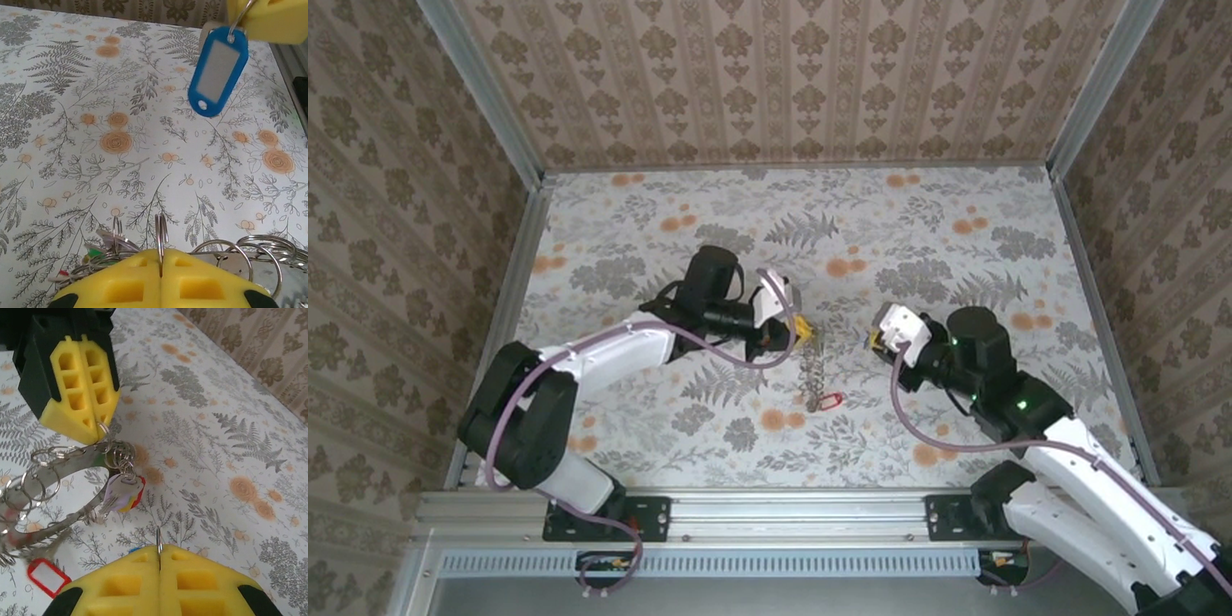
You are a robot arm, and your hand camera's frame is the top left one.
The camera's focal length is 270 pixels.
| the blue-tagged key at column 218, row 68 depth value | 125 millimetres |
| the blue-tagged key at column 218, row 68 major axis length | 44 millimetres |
